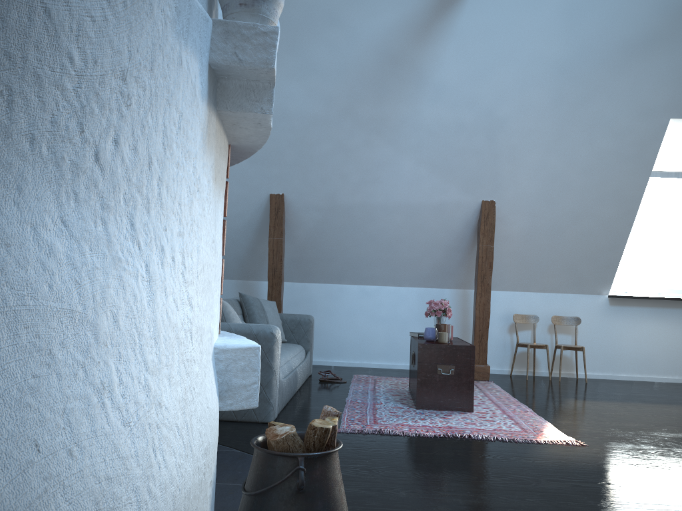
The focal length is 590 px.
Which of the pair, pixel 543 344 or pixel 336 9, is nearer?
pixel 336 9

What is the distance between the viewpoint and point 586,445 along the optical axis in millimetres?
3488

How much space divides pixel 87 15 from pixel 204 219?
639mm

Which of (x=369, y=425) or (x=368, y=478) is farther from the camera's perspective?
(x=369, y=425)

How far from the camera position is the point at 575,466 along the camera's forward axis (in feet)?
9.96

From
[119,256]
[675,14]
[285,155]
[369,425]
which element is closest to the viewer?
[119,256]

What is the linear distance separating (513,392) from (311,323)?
2.03 metres

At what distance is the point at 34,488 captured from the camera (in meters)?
0.80

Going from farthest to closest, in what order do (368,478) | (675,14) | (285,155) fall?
(285,155) → (675,14) → (368,478)

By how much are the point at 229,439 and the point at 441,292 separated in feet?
13.3

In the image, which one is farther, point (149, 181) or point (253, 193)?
point (253, 193)

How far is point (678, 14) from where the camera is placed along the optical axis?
16.2 ft

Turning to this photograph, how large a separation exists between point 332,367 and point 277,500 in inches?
190

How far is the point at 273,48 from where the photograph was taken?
1694 mm

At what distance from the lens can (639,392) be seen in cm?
573

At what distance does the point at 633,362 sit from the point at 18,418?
703 centimetres

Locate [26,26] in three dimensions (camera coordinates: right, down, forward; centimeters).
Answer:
(-56, -41, 105)

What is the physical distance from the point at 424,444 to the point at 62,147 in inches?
109

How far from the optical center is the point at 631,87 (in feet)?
17.5

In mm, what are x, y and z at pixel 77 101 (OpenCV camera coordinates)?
(-509, -298, 1141)

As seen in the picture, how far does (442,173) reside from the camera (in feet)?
19.6

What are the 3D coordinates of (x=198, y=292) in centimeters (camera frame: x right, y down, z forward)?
(-38, 10, 158)

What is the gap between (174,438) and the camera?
1227 millimetres
